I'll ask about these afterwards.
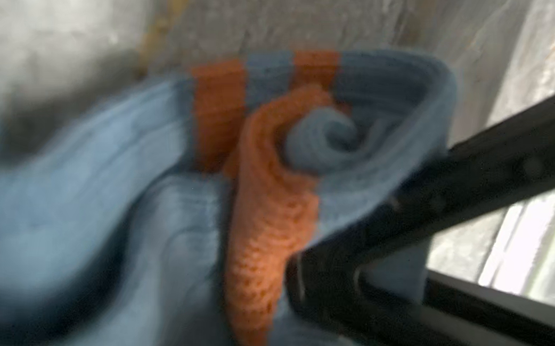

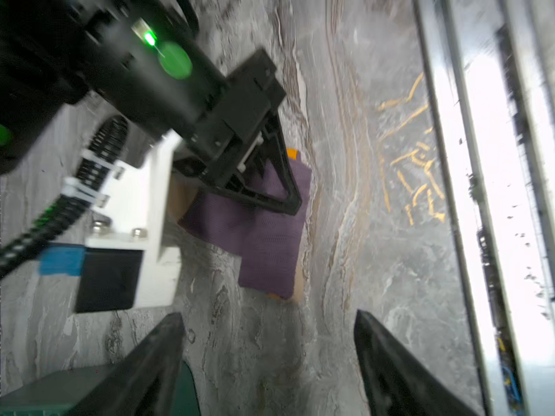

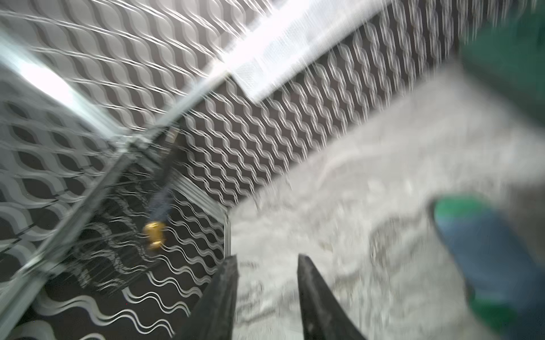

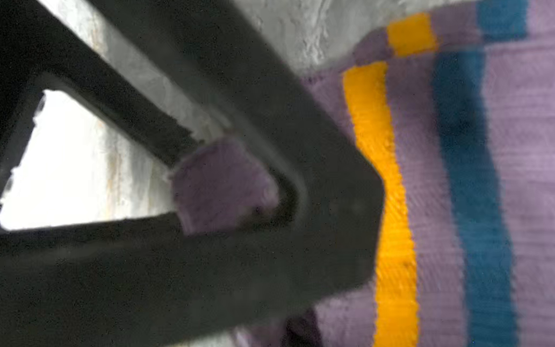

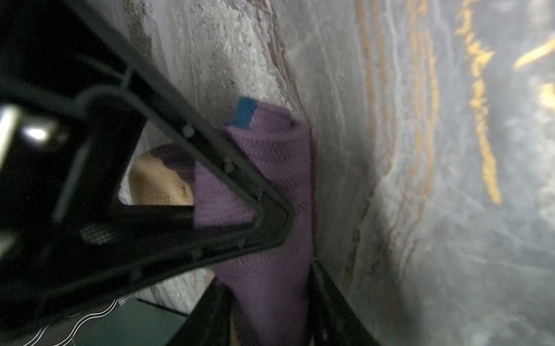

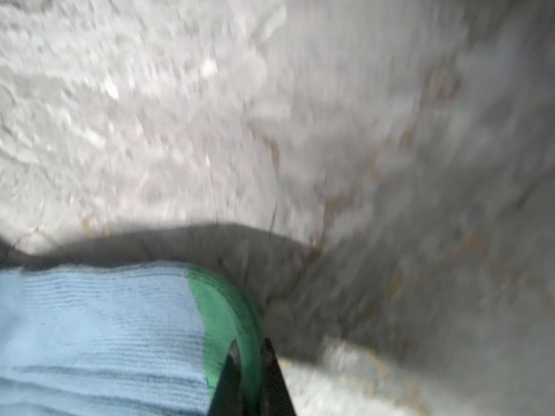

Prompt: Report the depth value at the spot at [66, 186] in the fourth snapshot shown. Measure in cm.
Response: 13.7 centimetres

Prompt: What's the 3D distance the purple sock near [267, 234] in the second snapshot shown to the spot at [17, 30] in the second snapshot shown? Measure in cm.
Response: 18.6 centimetres

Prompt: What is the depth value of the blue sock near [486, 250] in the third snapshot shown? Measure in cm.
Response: 30.3 centimetres

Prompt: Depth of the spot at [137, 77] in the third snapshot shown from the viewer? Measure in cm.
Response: 51.3 centimetres

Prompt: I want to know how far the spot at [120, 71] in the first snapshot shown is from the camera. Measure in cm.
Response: 6.2 centimetres

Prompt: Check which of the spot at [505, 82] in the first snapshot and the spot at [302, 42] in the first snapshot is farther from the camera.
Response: the spot at [505, 82] in the first snapshot

